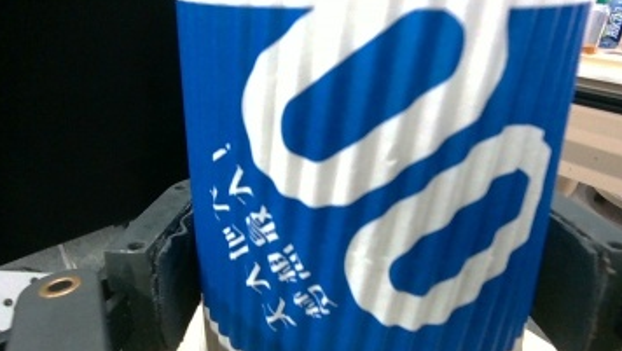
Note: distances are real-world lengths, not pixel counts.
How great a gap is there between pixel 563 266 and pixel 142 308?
3.04 inches

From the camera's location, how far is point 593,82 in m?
1.095

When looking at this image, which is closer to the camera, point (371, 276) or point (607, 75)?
point (371, 276)

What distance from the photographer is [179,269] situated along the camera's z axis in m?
0.072

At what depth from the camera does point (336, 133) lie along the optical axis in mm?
48

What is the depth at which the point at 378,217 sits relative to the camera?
0.050 meters

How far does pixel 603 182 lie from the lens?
4.062ft

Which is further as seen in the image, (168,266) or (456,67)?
(168,266)

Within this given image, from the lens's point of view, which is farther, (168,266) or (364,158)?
(168,266)

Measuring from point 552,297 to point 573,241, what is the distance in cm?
1.4

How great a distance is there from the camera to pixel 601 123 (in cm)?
119.3

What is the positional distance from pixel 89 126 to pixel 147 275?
3.761 feet

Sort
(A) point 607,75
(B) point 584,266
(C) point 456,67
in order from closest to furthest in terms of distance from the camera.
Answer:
(C) point 456,67, (B) point 584,266, (A) point 607,75

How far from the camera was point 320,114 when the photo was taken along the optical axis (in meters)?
0.047

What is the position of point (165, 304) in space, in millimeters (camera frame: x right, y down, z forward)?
(-26, 23, 68)

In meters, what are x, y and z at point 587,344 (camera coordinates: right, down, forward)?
(0.050, 0.030, 0.066)

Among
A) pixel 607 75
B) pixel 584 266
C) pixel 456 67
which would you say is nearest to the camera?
pixel 456 67

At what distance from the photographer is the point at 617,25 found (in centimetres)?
115.0

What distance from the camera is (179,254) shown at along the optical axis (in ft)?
0.236

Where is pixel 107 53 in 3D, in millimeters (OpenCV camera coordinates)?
(-531, -320, 1000)

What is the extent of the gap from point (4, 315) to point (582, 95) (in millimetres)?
1149

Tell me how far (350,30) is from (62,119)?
115.6cm

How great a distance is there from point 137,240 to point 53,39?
1.077 meters
